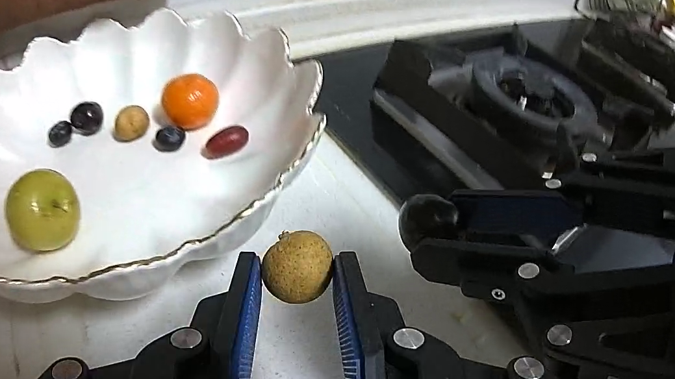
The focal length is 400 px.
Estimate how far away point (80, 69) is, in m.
0.319
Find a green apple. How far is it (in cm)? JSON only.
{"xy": [43, 209], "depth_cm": 18.9}
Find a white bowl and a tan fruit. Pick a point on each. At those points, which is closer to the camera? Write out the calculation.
White bowl: pixel (236, 46), depth: about 32.1 cm
Tan fruit: pixel (298, 267), depth: about 11.4 cm
Depths: 11.4 < 32.1
Closer to the camera: tan fruit
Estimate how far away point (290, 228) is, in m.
0.245
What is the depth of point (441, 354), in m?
0.072
